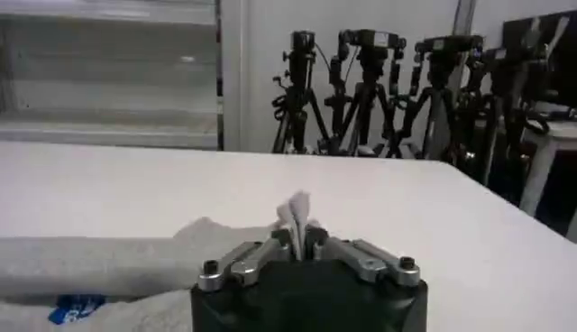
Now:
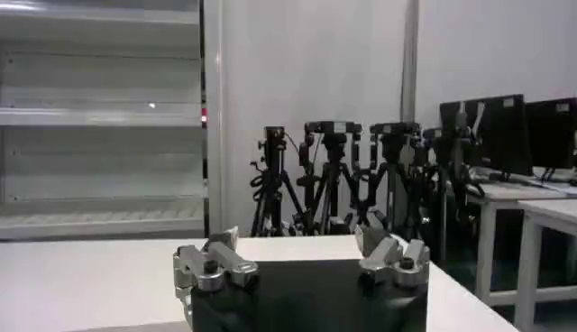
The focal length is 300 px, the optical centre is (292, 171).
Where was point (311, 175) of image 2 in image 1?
[342, 95]
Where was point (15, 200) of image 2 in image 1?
[27, 107]
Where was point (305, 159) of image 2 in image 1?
[336, 76]
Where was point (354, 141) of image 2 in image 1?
[395, 59]
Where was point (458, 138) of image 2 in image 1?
[527, 60]
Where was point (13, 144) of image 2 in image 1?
[18, 44]
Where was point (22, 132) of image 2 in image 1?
[23, 30]
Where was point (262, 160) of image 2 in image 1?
[287, 75]
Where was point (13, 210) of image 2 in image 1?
[24, 116]
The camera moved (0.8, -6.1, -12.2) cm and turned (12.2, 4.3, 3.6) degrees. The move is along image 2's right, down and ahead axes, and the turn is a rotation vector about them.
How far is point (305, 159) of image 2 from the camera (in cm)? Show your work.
Match in image 1: (336, 76)
Lens distortion: small
Corrected for the turn = (336, 76) rotated by (-12.2, -4.3, -3.6) degrees = (308, 141)
Parallax in y = 141 - 159 = -18 px
Pixels from centre = 141 - 171 = -30 px
Depth = (focal length * move down - pixels from centre * move ahead) / parallax = (300 * (-6.1) - (-30) * (-12.2)) / (-18) = (-1830 - 366) / (-18) = -2196 / (-18) = 122.0 cm
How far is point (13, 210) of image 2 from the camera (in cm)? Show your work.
Match in image 1: (24, 116)
Lens distortion: small
Corrected for the turn = (24, 116) rotated by (-12.2, -4.3, -3.6) degrees = (-17, 197)
Parallax in x = -17 - 13 = -30 px
Pixels from centre = -17 - 292 = -309 px
Depth = (focal length * move right - pixels from centre * move ahead) / parallax = (300 * 0.8 - (-309) * (-12.2)) / (-30) = (240 - 3769.8) / (-30) = -3529.8 / (-30) = 117.7 cm
